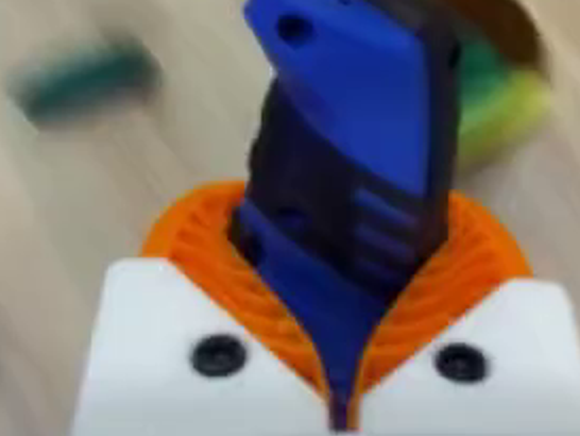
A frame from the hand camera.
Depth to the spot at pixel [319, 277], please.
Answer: about 6.7 inches
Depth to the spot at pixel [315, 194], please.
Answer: about 6.6 inches
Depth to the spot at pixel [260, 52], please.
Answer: about 21.2 inches
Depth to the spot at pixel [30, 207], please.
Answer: about 19.8 inches
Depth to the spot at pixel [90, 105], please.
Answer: about 20.5 inches
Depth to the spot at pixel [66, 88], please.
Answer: about 19.5 inches
